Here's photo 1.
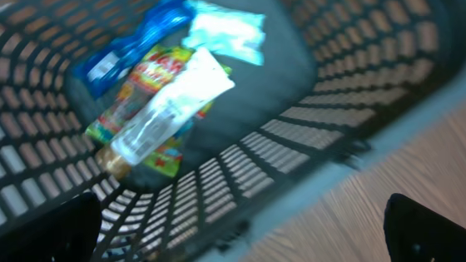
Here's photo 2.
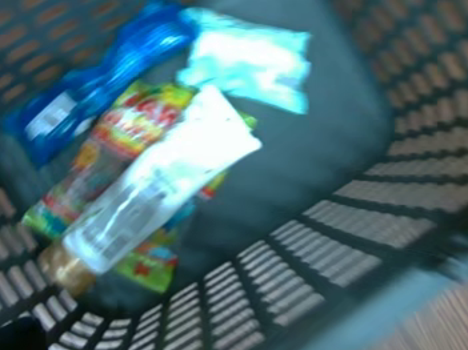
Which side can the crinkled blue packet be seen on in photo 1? Left
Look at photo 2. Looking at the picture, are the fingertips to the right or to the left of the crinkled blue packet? Right
